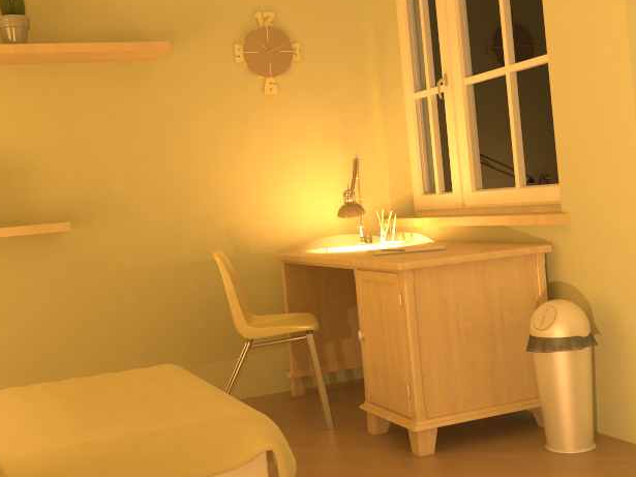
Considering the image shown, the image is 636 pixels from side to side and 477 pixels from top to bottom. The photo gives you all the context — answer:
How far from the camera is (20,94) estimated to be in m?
4.30

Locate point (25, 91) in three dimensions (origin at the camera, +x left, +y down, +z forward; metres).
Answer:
(1.38, -0.69, 4.30)

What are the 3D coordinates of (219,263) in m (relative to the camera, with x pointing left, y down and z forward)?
(0.43, 0.11, 3.98)

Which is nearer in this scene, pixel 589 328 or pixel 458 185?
pixel 589 328

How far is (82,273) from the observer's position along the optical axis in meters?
4.41

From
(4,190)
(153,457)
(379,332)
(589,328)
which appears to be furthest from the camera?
(4,190)

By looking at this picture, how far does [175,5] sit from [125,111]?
1.96 ft

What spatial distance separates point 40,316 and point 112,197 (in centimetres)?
65

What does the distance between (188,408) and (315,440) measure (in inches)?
50.5

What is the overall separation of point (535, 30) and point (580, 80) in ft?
1.84

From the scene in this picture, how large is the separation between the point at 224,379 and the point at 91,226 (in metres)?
1.02

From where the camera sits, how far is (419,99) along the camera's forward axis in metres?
4.86

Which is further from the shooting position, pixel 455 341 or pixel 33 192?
pixel 33 192

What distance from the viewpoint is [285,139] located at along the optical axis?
15.7 ft

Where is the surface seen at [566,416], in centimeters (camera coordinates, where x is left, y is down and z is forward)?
(-88, 63, 330)

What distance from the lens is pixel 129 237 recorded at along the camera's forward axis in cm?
450

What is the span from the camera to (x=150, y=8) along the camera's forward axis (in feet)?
14.8

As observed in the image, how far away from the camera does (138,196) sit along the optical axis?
14.8ft

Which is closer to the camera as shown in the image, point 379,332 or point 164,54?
point 379,332

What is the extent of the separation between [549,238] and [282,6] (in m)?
1.99

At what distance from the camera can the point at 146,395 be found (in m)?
2.85

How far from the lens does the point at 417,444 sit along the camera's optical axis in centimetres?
344

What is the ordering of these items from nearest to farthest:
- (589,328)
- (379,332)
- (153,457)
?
(153,457)
(589,328)
(379,332)
